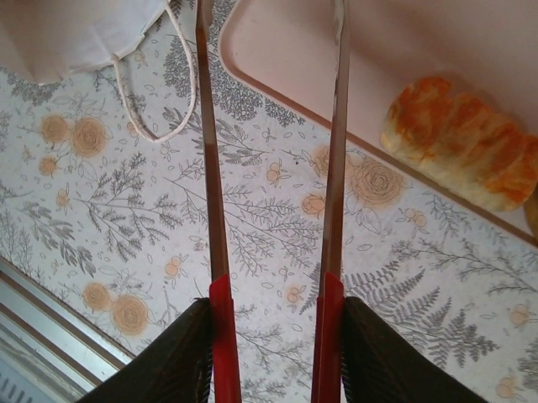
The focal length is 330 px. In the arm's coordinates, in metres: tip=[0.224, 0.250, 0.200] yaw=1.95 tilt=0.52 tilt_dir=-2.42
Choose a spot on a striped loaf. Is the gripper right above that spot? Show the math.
Striped loaf: pixel (458, 138)
Where the gripper would land: (317, 245)
Gap right in the image: about 0.097 m
Gap up in the image: about 0.076 m
Image right, in the arm's axes = (cos(yaw), sin(yaw)) = (cos(1.95), sin(1.95)) = (-0.370, 0.929)
Image up, in the arm's axes = (-sin(yaw), cos(yaw)) = (-0.929, -0.370)
Move = gap right * image right + gap up * image up = 0.097 * (-0.370, 0.929) + 0.076 * (-0.929, -0.370) = (-0.106, 0.062) m
New position = tip + move = (0.224, 0.250) + (-0.106, 0.062) = (0.118, 0.312) m
Length of the move = sqrt((-0.106)^2 + 0.062^2) = 0.123 m
Lined up (within 0.02 m)? 0.123 >= 0.02, so no
